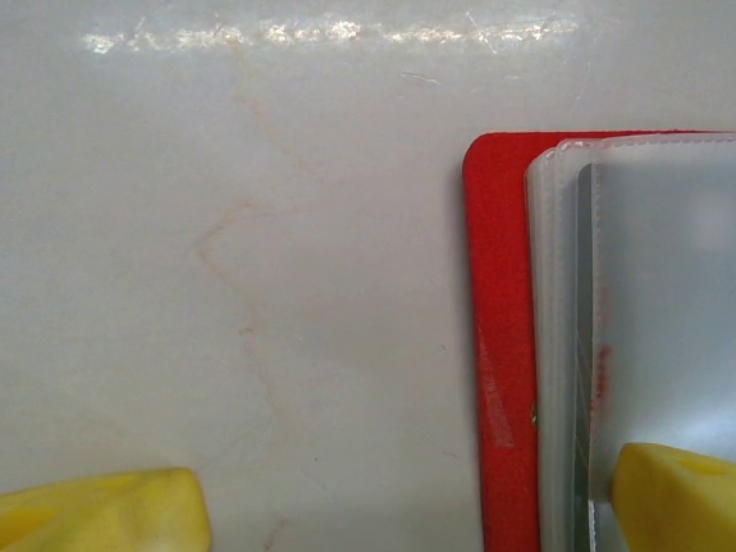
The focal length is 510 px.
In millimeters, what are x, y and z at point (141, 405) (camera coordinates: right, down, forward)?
(-40, 23, 89)

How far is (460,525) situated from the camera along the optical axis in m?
0.09

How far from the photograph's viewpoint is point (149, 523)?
0.09 metres

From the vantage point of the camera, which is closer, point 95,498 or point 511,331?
point 95,498

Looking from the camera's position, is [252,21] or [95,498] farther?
[252,21]

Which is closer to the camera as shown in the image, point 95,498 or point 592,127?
point 95,498

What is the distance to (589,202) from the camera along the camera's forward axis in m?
0.09

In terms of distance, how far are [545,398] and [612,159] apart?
1.84 inches

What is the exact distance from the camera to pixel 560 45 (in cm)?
10.0

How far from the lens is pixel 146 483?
0.09 meters

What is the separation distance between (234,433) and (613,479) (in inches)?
2.77

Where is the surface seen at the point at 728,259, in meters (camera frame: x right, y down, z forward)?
(0.069, -0.003, 0.093)

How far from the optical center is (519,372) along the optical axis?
93 millimetres

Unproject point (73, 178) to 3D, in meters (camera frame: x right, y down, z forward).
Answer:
(-0.052, -0.017, 0.090)

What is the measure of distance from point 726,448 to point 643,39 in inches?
3.26

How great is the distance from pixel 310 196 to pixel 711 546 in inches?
3.20

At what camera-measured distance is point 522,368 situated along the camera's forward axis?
3.68 inches

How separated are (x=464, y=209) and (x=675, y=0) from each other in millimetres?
65

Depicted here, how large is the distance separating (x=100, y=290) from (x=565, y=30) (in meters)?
0.10

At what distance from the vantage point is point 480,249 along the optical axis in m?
0.09

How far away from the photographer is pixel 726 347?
0.09m
